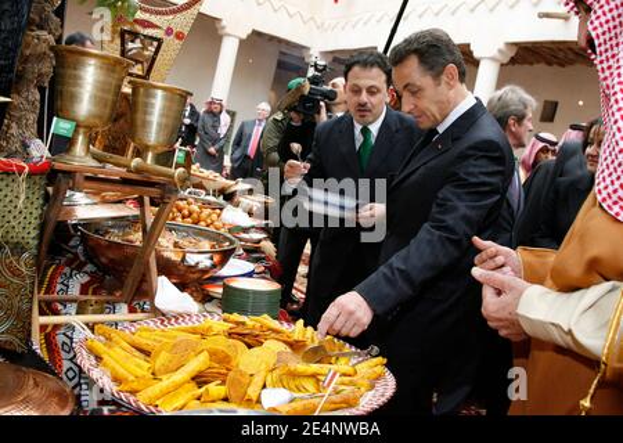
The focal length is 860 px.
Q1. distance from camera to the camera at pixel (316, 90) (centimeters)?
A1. Estimated at 491.3 cm.

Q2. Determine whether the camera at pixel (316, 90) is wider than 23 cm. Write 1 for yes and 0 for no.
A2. 0

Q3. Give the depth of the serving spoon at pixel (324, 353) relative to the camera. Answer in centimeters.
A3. Approximately 234.9 cm.

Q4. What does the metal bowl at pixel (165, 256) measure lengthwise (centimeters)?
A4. About 48.8 cm.

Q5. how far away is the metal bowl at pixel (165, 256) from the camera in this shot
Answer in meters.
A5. Approximately 2.875 m.

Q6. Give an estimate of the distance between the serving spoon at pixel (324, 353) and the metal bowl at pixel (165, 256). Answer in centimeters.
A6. ~78.0 cm

